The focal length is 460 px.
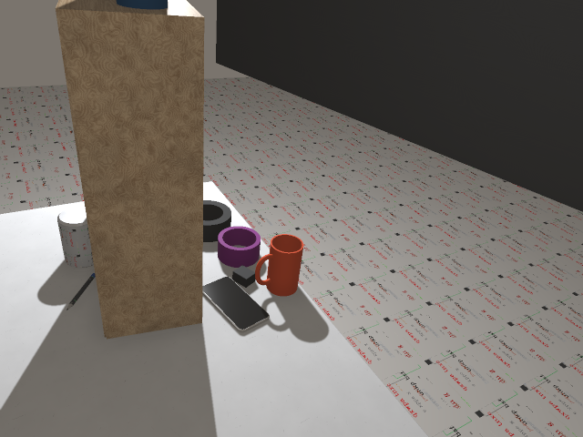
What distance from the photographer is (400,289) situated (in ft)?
8.209

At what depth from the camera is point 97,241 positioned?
0.699m

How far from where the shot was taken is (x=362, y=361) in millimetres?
823

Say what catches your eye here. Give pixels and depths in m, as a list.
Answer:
- mug (282, 265): 0.908 m
- block (243, 276): 0.954 m
- phone (235, 304): 0.902 m

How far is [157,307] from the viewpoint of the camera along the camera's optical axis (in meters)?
0.806

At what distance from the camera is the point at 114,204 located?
67.7 cm

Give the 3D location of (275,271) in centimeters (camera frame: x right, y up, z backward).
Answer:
(-3.2, -10.7, -92.2)

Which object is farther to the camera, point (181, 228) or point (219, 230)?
point (219, 230)

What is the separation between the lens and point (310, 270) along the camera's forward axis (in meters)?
2.561

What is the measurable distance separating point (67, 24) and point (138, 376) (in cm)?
52.8

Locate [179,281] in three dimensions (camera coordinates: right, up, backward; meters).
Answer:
(-0.193, -0.109, -0.793)

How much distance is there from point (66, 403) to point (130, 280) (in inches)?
7.95

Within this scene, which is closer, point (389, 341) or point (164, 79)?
point (164, 79)

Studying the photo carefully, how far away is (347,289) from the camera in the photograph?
2455 millimetres

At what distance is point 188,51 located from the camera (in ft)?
1.963

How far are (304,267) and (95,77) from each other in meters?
2.081

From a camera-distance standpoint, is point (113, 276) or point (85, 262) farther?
point (85, 262)

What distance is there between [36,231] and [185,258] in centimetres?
49.1
